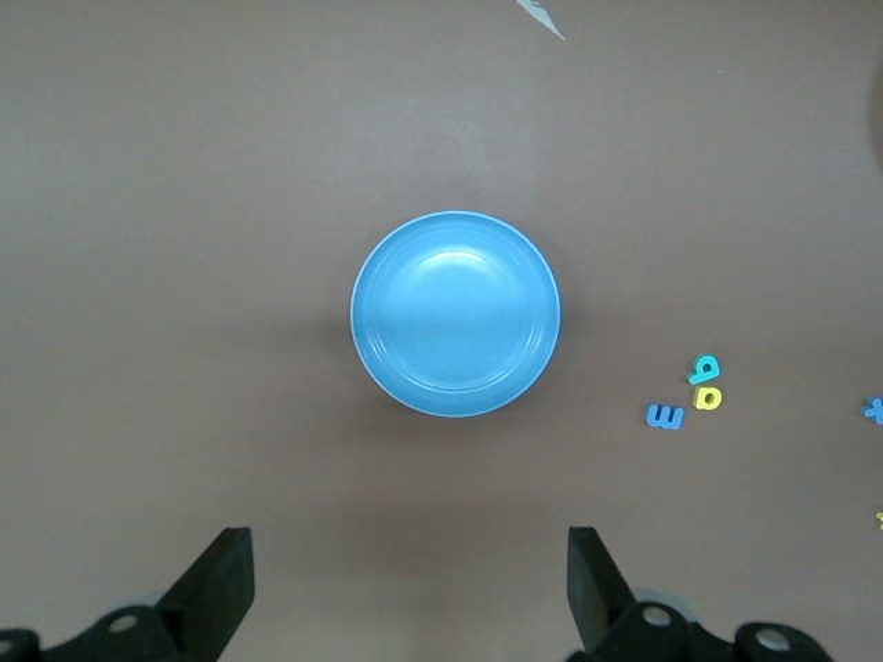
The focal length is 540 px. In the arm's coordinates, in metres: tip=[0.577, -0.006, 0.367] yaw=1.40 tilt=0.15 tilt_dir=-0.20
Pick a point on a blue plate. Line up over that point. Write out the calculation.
Blue plate: at (455, 313)
Going straight down, the gripper lands at: (436, 310)
Gap right in the picture ≈ 0.018 m
Gap up in the picture ≈ -0.004 m
Picture right, in the arm's axes = (cos(yaw), sin(yaw)) = (cos(1.40), sin(1.40)) = (0.170, 0.985)
Picture up, in the arm's axes = (-sin(yaw), cos(yaw)) = (-0.985, 0.170)
Move = gap right × picture right + gap up × picture up = 0.018 × (0.170, 0.985) + (-0.004) × (-0.985, 0.170) = (0.007, 0.017) m
Goal = tip + move = (0.577, -0.006) + (0.007, 0.017) = (0.584, 0.011) m
Length of the move = √(0.007² + 0.017²) = 0.018 m
Lined up before the move (within 0.02 m)? 0.018 < 0.02, so yes
